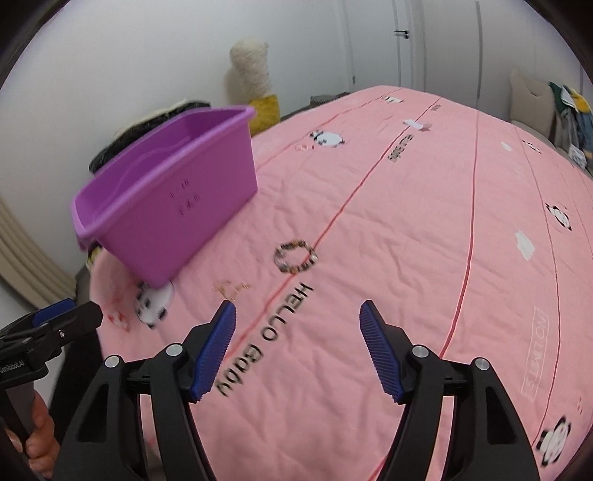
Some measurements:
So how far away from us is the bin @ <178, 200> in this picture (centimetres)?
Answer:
29.8 cm from the camera.
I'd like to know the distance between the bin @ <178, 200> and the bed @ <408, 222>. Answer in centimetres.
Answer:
Best guess: 37.9 cm.
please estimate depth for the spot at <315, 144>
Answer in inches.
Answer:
22.6 in, roughly.
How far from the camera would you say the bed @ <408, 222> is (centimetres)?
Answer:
I'd say 36.8 cm.
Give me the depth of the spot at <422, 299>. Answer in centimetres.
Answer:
28.0 cm.
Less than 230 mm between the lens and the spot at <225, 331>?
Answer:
Yes
